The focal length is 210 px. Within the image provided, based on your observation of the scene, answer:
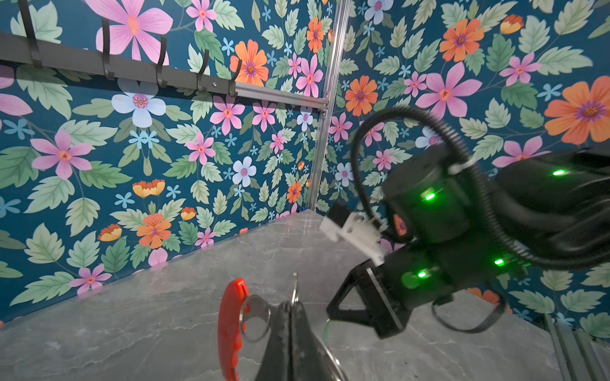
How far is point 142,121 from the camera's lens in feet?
1.409

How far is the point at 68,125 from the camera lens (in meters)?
0.357

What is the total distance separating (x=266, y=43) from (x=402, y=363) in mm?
731

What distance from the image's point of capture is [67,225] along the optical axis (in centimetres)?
39.2

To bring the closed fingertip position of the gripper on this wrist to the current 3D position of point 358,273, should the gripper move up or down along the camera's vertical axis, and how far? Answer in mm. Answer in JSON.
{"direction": "down", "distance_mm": 36}

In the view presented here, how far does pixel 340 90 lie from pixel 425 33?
0.284 meters

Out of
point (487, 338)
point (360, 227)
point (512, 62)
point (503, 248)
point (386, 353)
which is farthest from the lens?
point (512, 62)

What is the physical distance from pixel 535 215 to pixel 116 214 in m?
0.616

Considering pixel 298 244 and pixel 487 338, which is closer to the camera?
pixel 487 338

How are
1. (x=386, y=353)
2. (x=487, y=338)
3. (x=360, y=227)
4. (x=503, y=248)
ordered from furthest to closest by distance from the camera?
(x=487, y=338), (x=386, y=353), (x=360, y=227), (x=503, y=248)

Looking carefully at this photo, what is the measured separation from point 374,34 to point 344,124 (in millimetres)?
272

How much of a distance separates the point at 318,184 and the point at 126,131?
665mm

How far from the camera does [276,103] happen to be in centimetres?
65.9

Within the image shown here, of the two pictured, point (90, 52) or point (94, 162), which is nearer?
point (90, 52)

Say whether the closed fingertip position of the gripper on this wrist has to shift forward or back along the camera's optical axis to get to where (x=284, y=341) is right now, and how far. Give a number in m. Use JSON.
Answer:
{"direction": "back", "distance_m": 0.023}

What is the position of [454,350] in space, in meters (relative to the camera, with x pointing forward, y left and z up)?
(0.410, -0.313, -0.284)

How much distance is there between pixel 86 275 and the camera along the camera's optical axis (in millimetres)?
433

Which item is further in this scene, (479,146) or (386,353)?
(479,146)

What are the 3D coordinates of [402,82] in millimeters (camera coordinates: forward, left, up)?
(648, -336, 314)

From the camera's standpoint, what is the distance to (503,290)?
576 millimetres

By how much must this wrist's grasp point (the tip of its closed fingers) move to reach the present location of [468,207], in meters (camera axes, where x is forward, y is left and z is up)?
(0.080, -0.145, 0.040)

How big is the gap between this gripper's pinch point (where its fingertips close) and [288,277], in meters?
0.454

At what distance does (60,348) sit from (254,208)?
0.488 metres

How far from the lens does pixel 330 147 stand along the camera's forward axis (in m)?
0.858

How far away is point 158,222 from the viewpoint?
0.507 metres

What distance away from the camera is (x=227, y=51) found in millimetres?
504

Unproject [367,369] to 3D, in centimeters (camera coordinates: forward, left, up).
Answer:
(35.8, -12.7, -27.8)
